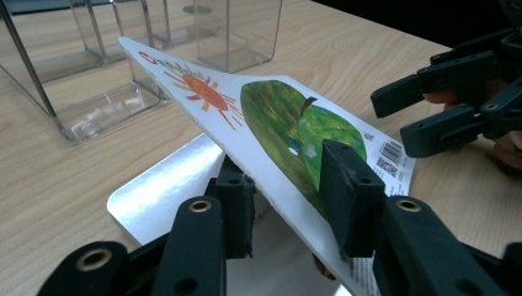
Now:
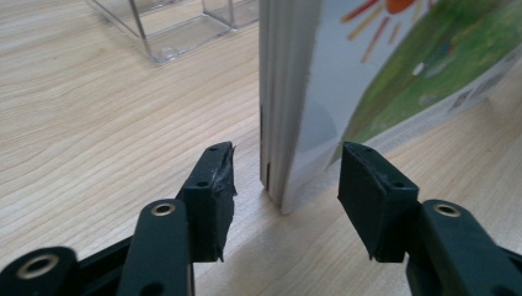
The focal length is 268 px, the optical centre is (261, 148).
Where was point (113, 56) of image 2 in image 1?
[22, 132]
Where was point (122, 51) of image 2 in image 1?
[34, 125]
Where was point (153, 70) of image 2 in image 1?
[69, 150]
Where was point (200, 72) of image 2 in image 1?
[123, 151]
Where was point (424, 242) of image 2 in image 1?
on the gripper
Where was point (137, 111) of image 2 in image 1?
[43, 205]
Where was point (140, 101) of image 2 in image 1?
[49, 192]
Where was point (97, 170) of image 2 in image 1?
out of view
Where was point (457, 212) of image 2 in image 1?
on the gripper
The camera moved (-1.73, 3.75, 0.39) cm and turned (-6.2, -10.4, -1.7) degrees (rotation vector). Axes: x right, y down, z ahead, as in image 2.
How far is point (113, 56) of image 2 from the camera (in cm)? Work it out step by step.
Match in image 1: (22, 132)
Lens distortion: small
Corrected for the turn = (22, 132) rotated by (6.2, 10.4, 1.7) degrees = (96, 101)
Disparity in y = 101 − 56 = 45 px
Pixels from centre = 101 − 148 = -47 px
Depth = (focal length × move down − pixels from centre × move ahead) ÷ disparity = (268 × 3.75 − (-47) × 0.39) ÷ 45 = (1005 − (-18.33)) ÷ 45 = 1023.33 ÷ 45 = 22.7 cm
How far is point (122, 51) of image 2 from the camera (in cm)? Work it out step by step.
Match in image 1: (34, 125)
Lens distortion: small
Corrected for the turn = (34, 125) rotated by (6.2, 10.4, 1.7) degrees = (106, 95)
Disparity in y = 95 − 51 = 44 px
Pixels from centre = 95 − 148 = -53 px
Depth = (focal length × move down − pixels from centre × move ahead) ÷ disparity = (268 × 3.75 − (-53) × 0.39) ÷ 44 = (1005 − (-20.67)) ÷ 44 = 1025.67 ÷ 44 = 23.3 cm
